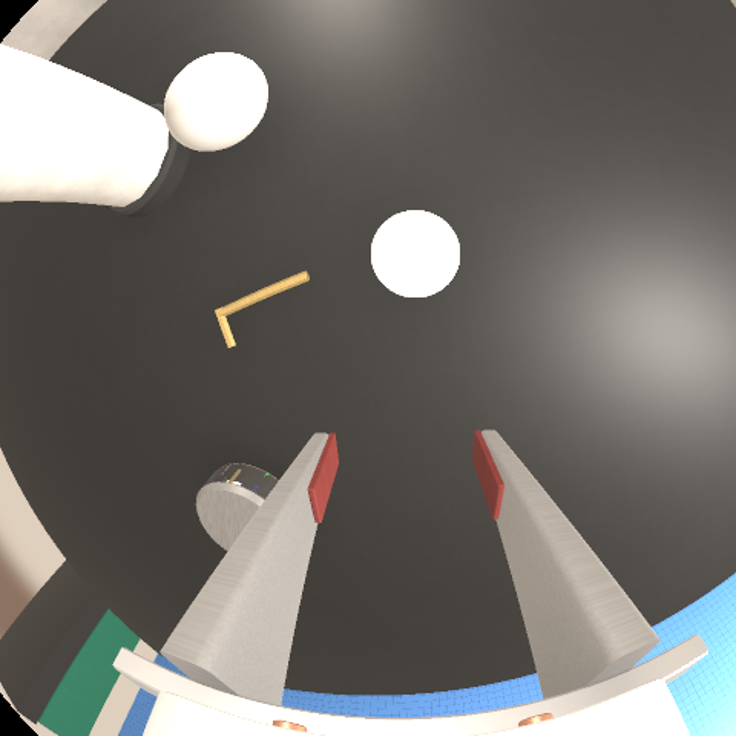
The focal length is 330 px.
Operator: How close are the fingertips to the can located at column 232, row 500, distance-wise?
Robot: 156 mm.
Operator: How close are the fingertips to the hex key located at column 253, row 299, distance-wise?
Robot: 135 mm.
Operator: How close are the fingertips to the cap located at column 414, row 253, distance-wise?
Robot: 94 mm.
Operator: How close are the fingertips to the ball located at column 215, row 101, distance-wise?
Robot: 196 mm.
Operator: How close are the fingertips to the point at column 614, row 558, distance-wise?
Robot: 316 mm.
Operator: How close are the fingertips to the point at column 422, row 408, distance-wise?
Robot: 85 mm.
